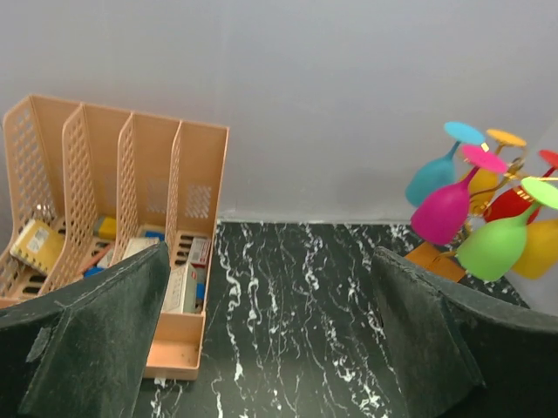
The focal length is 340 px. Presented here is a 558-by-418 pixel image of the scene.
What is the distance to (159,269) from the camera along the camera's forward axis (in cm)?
13.5

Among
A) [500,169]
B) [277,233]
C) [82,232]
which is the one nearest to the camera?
[500,169]

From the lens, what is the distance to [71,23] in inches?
20.81

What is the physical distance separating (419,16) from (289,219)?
0.508 meters

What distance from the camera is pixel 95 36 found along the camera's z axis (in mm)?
547

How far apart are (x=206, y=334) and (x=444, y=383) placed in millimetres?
563

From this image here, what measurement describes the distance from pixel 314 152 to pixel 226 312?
39.7 centimetres

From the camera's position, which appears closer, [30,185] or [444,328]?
[444,328]

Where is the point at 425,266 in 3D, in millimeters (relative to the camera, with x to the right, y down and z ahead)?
(363, 132, 806)

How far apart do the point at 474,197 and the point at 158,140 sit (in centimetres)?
64.6

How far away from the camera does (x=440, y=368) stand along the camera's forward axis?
0.283ft

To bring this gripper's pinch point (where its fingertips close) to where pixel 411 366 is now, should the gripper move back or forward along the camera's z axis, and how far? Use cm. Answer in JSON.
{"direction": "back", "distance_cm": 4.5}

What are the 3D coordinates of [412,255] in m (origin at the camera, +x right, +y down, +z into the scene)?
(0.340, 0.108, 0.826)

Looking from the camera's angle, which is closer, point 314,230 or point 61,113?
point 61,113

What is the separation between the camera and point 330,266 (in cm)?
77.5

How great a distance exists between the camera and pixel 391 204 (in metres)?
0.942

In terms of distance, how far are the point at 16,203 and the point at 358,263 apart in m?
0.682

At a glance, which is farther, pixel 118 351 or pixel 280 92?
pixel 280 92

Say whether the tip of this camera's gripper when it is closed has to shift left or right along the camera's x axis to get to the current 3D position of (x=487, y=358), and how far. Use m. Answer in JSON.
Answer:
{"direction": "right", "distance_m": 0.045}

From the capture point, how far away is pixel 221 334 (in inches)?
23.69

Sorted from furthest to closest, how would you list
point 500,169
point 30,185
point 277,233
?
point 277,233
point 30,185
point 500,169

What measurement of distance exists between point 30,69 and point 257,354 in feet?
2.013

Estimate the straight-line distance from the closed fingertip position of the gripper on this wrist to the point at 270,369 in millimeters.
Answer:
492

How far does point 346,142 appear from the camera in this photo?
781 millimetres

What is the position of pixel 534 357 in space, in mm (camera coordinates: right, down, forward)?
(43, 24, 55)

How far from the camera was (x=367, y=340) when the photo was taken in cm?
65.2

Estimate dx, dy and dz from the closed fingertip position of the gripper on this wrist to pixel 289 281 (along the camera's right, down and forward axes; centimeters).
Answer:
(3.8, 13.0, 57.2)
